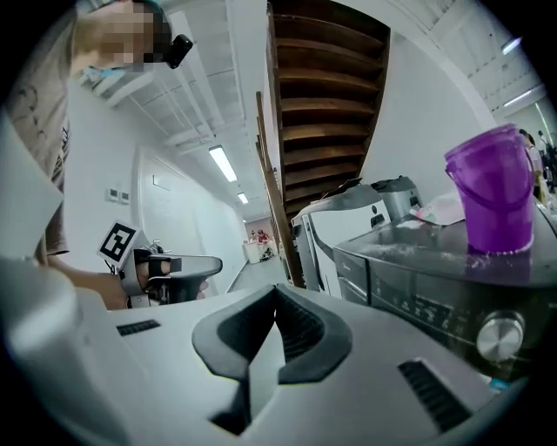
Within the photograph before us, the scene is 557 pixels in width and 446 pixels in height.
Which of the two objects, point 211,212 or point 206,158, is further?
point 211,212

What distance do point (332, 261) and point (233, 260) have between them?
2.886m

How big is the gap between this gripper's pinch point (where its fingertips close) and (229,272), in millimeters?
2890

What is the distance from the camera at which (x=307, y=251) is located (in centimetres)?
97.5

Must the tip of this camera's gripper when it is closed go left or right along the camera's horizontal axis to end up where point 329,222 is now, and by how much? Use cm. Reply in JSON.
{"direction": "right", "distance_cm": 29.8}

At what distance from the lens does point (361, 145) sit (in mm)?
1445

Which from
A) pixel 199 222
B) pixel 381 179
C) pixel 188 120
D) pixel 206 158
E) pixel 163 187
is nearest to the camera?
pixel 188 120

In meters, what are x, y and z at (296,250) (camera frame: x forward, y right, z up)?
(1.844, 0.255, -0.402)

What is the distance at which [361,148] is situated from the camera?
57.19 inches

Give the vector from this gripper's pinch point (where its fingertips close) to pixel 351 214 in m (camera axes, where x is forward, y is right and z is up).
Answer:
(0.543, 0.395, 0.094)

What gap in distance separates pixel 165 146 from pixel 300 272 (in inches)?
98.28

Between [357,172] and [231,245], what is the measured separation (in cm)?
319.9

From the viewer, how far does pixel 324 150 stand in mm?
1398

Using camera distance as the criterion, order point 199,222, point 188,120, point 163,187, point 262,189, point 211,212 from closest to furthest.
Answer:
point 188,120, point 163,187, point 199,222, point 211,212, point 262,189

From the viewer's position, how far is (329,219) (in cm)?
72.0

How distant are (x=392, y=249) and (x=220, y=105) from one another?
6.569 ft

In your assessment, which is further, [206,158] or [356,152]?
[206,158]

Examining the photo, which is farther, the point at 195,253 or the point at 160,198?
the point at 195,253

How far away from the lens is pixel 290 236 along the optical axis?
5.903 feet

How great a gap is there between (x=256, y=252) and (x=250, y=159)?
2.769 metres

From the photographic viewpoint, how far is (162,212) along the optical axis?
3.702 feet

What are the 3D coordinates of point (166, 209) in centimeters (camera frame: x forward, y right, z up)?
(121.3, -125.3, 14.4)

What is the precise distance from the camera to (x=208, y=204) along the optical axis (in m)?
2.498

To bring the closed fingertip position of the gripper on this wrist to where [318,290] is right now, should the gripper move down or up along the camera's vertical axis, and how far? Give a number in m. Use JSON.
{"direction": "down", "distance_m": 0.455}

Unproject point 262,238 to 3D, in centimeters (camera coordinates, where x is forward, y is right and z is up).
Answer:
(419.6, -51.9, -51.4)

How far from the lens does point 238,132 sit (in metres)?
1.805

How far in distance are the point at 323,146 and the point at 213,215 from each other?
2388 mm
